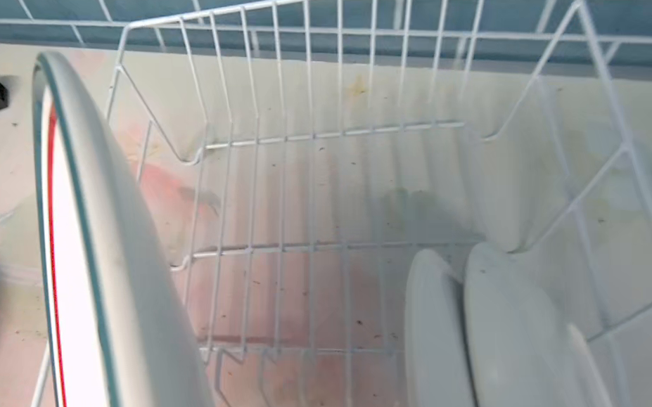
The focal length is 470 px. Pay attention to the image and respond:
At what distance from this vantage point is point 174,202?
444 millimetres

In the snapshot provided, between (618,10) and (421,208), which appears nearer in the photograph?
(421,208)

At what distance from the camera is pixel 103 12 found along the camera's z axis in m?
0.577

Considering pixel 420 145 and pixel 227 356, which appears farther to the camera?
pixel 420 145

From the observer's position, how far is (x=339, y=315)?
0.378 meters

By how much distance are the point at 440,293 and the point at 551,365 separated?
48 mm

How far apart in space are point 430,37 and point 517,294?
36.1cm

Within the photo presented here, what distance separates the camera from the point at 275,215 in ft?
1.419

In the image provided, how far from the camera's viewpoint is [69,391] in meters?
0.168

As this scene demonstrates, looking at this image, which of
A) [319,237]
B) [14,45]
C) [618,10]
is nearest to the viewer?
[319,237]

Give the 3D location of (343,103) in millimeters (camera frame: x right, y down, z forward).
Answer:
(11, -88, 502)

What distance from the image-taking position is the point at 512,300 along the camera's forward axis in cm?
22.2

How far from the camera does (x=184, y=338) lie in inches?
2.82

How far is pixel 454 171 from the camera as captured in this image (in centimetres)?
45.2

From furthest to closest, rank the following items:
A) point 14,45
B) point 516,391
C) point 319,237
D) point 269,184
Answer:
point 14,45, point 269,184, point 319,237, point 516,391

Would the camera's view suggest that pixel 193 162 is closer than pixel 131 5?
Yes

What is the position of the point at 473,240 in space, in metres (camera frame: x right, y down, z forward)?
(0.111, 0.031, 0.413)

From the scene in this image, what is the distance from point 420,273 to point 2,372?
360mm

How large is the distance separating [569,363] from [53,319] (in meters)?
0.212

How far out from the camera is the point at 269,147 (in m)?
0.476

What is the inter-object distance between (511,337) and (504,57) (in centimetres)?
39.5

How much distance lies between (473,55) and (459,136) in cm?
10.9

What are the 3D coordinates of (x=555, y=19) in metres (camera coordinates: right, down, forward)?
(0.193, -0.147, 0.511)
